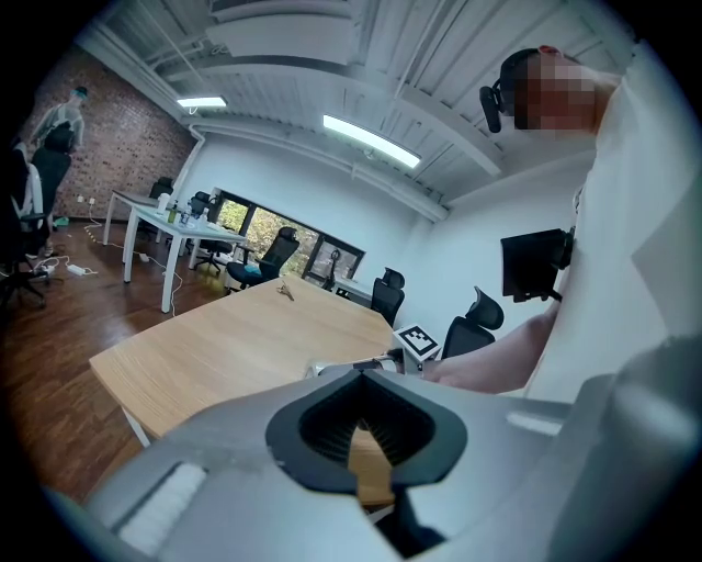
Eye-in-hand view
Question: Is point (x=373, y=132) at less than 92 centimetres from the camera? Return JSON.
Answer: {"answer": false}

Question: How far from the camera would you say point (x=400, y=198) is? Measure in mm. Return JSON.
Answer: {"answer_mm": 2369}

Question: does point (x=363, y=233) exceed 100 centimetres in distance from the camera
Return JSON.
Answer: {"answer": true}

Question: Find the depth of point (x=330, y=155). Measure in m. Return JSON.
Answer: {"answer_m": 2.122}

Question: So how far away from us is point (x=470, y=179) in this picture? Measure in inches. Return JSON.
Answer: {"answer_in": 69.8}

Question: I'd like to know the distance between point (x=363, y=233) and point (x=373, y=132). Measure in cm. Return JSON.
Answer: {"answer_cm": 174.5}

